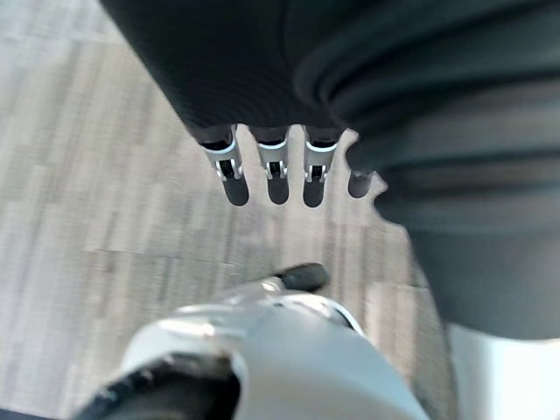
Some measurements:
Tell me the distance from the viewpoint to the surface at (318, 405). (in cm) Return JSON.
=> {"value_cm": 10.8}
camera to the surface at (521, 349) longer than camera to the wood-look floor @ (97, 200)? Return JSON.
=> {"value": false}
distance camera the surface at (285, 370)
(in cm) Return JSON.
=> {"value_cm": 12.2}
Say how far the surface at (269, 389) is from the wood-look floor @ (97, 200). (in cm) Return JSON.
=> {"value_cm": 67.1}
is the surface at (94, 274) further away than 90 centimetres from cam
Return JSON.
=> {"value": false}
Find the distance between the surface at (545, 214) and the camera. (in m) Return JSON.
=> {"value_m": 0.052}
